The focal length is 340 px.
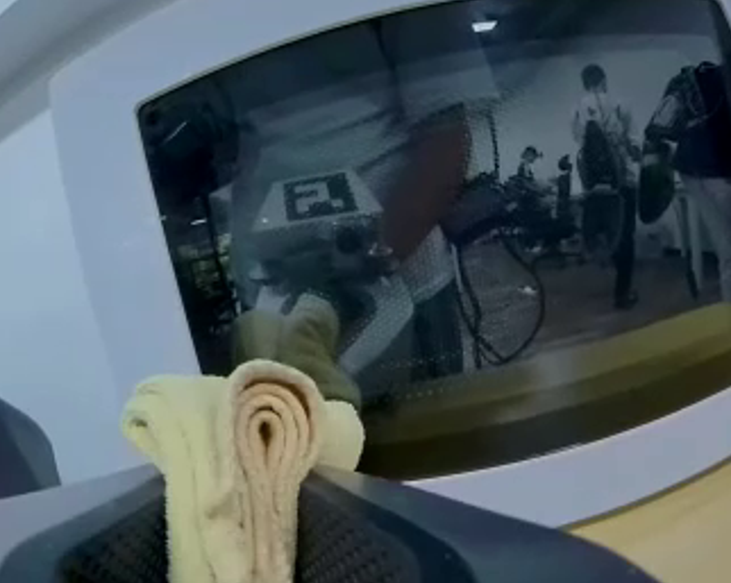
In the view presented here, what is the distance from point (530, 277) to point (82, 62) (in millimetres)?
192

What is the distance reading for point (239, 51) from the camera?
0.322 feet

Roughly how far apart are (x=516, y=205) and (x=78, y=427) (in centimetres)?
88.4

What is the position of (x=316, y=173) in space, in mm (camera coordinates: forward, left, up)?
(111, 15, 39)

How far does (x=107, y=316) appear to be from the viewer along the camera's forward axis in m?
0.11

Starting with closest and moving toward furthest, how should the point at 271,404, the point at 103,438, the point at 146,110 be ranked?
1. the point at 271,404
2. the point at 146,110
3. the point at 103,438

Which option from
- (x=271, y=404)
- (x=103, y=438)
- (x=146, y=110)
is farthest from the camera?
(x=103, y=438)

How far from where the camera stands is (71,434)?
562 millimetres

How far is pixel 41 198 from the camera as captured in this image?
0.50 metres

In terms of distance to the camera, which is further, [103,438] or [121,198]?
[103,438]

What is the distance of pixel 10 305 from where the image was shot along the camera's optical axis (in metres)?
0.53

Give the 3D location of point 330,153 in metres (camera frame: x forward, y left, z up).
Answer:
(0.110, 0.010, 0.045)

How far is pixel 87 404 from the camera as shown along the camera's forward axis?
55.4 centimetres

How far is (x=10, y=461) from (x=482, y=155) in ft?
2.11

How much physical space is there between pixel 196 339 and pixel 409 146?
0.10m

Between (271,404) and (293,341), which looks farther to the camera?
(293,341)

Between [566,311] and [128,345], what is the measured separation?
16.5 centimetres

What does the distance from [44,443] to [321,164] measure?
2.223ft

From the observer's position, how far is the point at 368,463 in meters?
0.12

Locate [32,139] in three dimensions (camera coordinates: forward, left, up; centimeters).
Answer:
(48.8, 70.6, 36.3)

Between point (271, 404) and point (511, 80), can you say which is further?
point (511, 80)

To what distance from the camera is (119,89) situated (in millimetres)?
97

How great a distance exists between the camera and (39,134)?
488 mm
